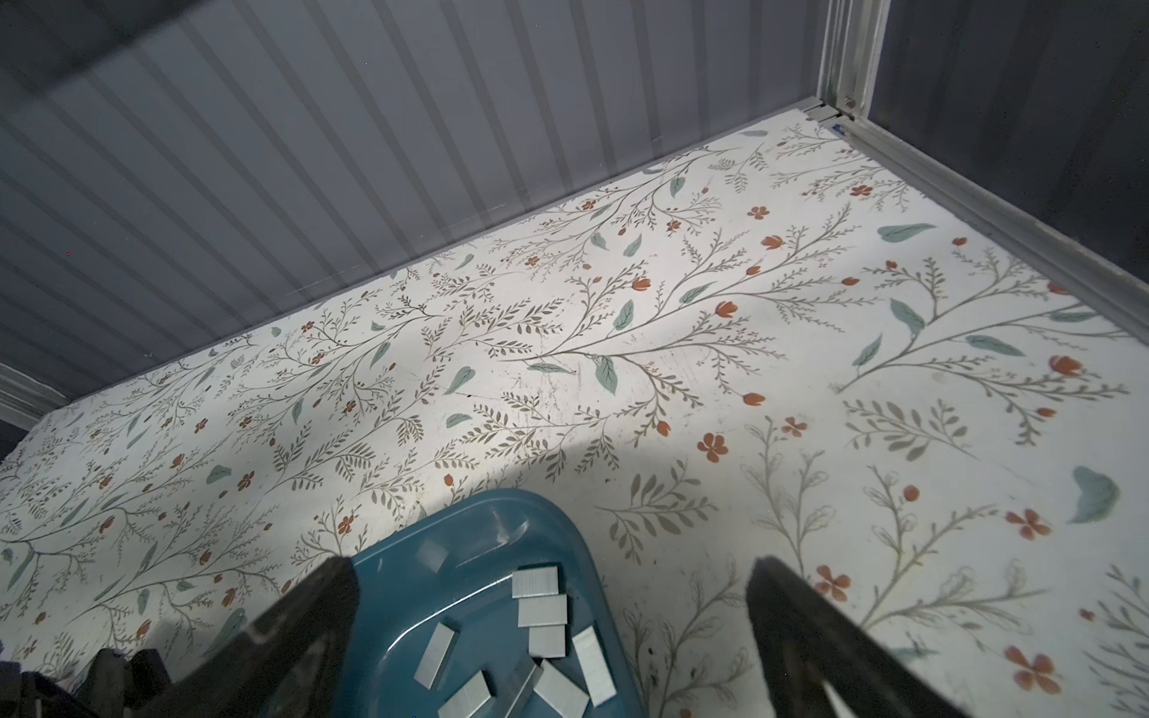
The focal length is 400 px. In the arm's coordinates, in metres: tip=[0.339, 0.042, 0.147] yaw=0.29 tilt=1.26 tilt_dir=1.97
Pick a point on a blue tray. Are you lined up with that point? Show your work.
Blue tray: at (504, 529)
Spot straight below the gripper: (615, 643)
Gap right in the image ~ -0.058 m
Gap up in the image ~ 0.055 m
Image right, in the arm's axes = (cos(yaw), sin(yaw)) = (cos(0.29), sin(0.29)) = (0.958, 0.286)
Image up, in the arm's axes = (-sin(yaw), cos(yaw)) = (-0.286, 0.958)
Move = gap right * image right + gap up * image up = -0.058 * (0.958, 0.286) + 0.055 * (-0.286, 0.958) = (-0.071, 0.036) m
New position = tip + move = (0.339, 0.042) + (-0.071, 0.036) = (0.268, 0.078) m
Length of the move = sqrt((-0.071)**2 + 0.036**2) = 0.080 m
Lined up (within 0.02 m)? 0.080 >= 0.02, so no
